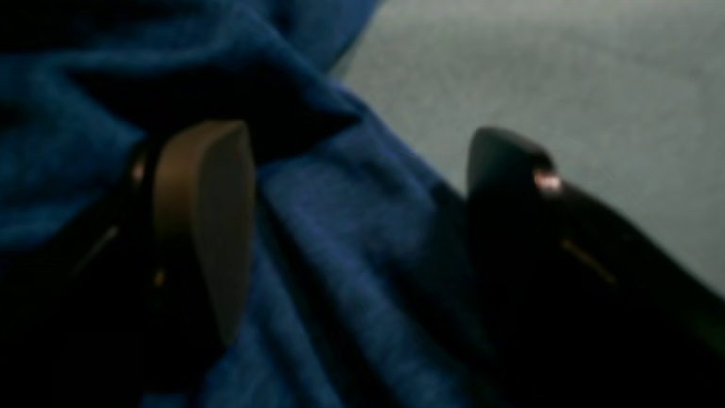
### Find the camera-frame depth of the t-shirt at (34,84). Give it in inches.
4.0 inches

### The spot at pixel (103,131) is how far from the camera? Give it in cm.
10.2 centimeters

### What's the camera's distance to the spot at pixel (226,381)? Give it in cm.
9.1 centimeters

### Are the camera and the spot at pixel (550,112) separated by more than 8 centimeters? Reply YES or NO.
YES

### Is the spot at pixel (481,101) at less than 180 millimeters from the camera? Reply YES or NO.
YES

